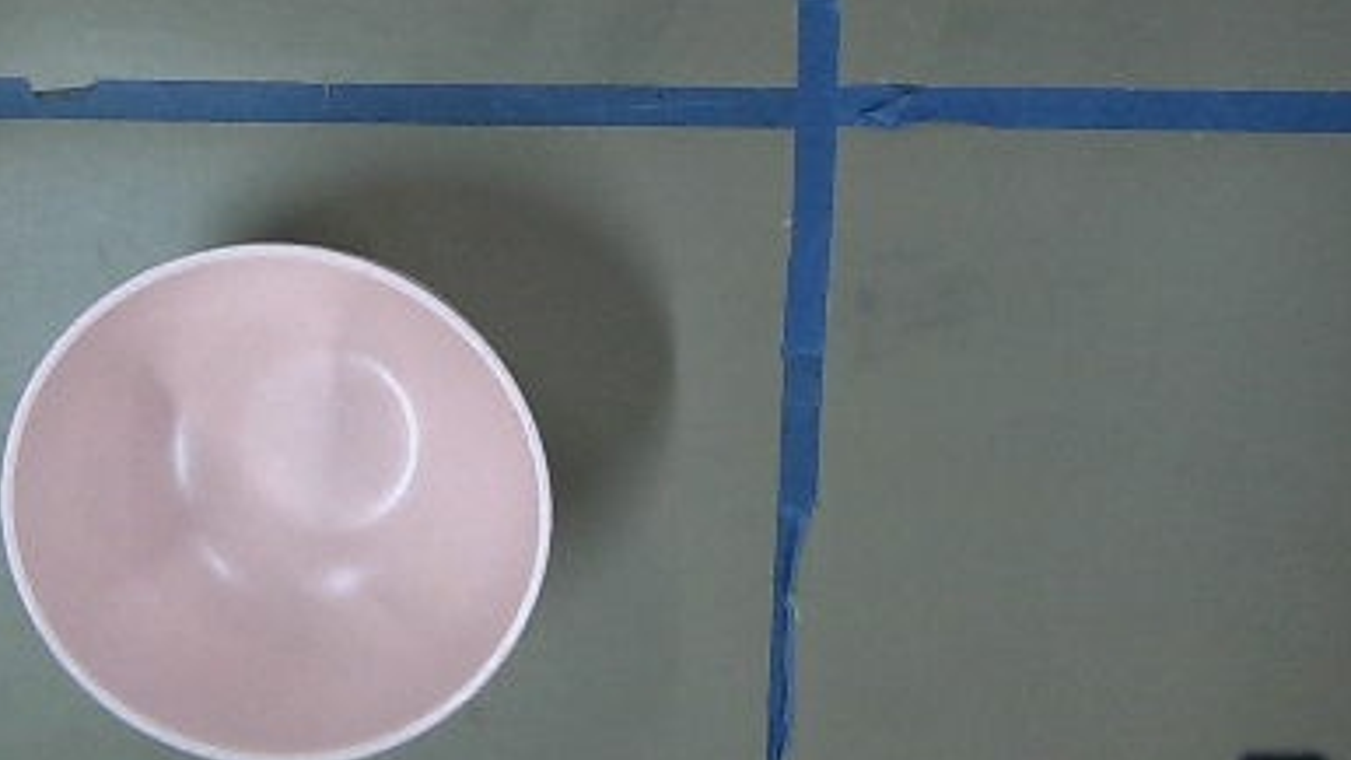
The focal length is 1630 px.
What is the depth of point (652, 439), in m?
0.409
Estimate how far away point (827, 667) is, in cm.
41.8
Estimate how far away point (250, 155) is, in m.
0.397
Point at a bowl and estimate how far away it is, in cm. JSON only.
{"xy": [278, 516], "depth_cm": 40.7}
